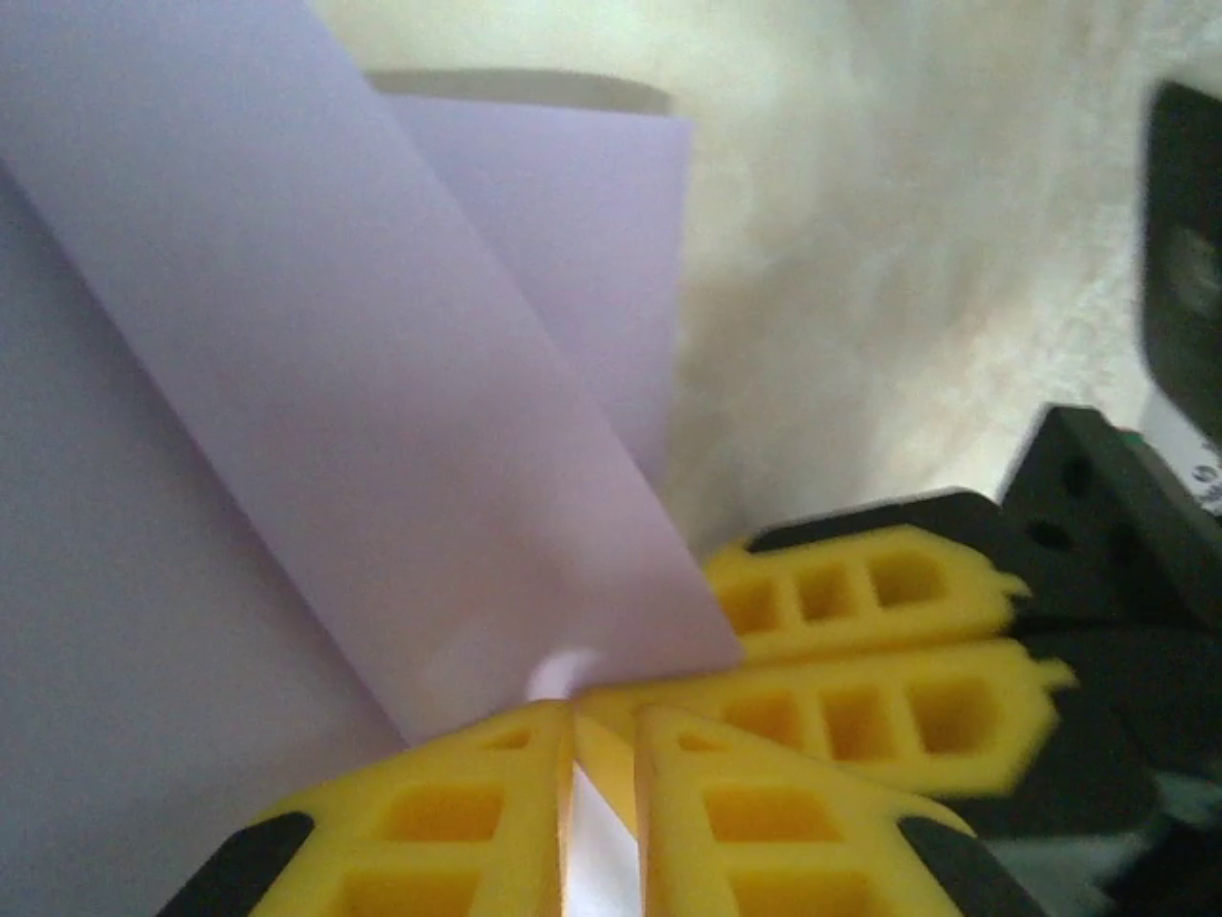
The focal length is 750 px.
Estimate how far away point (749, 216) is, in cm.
11.4
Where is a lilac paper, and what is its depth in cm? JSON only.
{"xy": [363, 373], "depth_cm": 6.8}
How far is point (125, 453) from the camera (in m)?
0.06
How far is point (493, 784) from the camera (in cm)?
7.1
